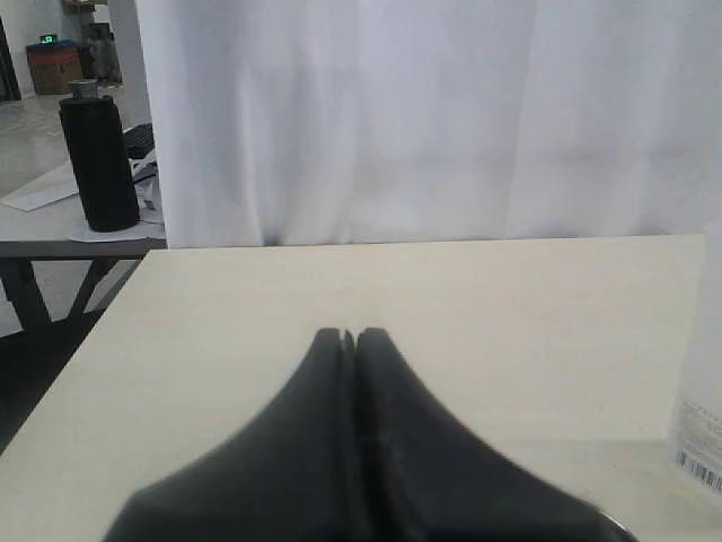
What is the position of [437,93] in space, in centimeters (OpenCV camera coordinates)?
(8.6, -16.6, 60.8)

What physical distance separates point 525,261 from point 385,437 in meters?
0.60

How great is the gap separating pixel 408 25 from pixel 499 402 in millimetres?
381

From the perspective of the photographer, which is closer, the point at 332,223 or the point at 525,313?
the point at 525,313

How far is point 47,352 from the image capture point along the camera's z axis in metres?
0.61

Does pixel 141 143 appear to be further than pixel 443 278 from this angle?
Yes

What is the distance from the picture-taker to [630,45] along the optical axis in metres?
0.59

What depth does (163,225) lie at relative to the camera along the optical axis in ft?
2.47

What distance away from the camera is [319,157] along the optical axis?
63.7cm

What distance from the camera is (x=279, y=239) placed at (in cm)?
68.4

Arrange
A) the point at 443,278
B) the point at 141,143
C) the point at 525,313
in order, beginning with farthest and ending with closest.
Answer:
the point at 141,143
the point at 443,278
the point at 525,313

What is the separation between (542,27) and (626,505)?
45.4 cm

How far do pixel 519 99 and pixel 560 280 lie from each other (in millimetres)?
203

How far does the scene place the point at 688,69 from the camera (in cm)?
60.9

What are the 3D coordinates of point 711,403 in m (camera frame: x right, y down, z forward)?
(0.204, 0.091, 0.324)

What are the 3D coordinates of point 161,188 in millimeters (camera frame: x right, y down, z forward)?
(-228, -67, 647)

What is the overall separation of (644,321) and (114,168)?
25.30 inches

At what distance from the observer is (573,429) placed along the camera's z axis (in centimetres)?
40.3

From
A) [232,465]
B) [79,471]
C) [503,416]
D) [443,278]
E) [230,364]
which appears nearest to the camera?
[232,465]

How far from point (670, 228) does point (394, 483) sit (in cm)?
74.7

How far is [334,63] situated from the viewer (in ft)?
1.93

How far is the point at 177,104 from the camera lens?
1.975 ft

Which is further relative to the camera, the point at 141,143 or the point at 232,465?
the point at 141,143
